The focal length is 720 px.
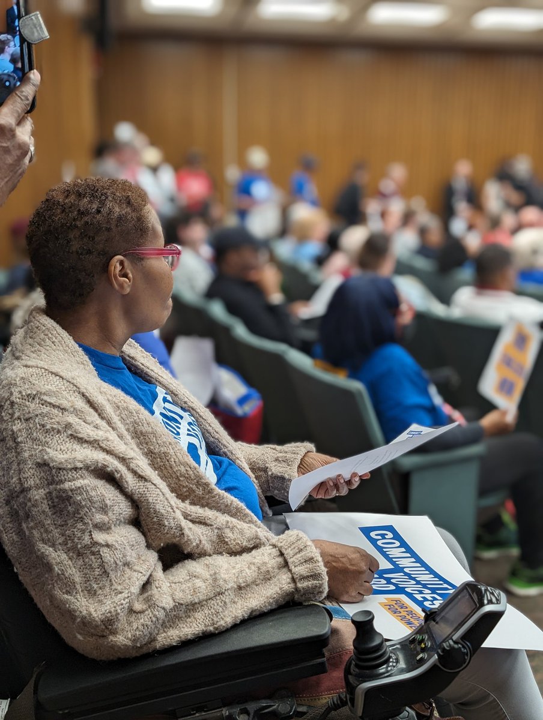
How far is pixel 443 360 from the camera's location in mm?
3555

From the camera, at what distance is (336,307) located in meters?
2.28

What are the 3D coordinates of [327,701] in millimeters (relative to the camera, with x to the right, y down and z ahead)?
(87, 529, 1118)

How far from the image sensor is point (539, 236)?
4645 mm

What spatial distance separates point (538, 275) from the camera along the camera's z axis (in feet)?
15.2

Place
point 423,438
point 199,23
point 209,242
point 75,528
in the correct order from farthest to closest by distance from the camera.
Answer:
point 199,23 → point 209,242 → point 423,438 → point 75,528

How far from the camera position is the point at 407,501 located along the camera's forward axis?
2.09 m

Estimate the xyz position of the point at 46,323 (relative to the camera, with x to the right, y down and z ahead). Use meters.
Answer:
(-0.34, -0.05, 1.09)

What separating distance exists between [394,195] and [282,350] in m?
10.8

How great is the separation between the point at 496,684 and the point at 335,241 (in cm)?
450

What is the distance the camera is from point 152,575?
992 millimetres

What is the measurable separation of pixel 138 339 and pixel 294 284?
164 inches

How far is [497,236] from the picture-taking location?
6.34 metres

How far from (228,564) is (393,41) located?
13.6m

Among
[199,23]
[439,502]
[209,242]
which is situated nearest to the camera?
[439,502]

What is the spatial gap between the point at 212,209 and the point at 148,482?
6.54 metres

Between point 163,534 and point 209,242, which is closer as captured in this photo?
point 163,534

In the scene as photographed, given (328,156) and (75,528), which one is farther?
(328,156)

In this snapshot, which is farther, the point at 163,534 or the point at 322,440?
the point at 322,440

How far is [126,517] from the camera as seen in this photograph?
99cm

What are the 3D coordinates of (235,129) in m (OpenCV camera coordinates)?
(-0.65, -4.22, 13.16)

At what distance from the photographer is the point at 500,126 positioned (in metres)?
14.1

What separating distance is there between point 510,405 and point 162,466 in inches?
63.2
